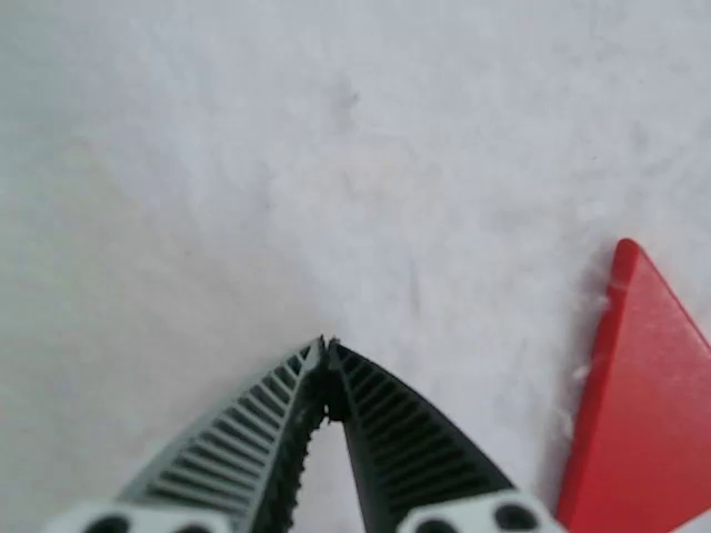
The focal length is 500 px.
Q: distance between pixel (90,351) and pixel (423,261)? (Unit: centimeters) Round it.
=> 9
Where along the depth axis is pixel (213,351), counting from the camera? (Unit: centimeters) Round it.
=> 13
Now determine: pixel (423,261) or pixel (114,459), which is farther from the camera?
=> pixel (114,459)
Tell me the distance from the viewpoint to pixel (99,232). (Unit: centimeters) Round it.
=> 13
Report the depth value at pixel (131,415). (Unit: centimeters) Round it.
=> 14
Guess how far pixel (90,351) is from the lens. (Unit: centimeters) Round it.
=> 13
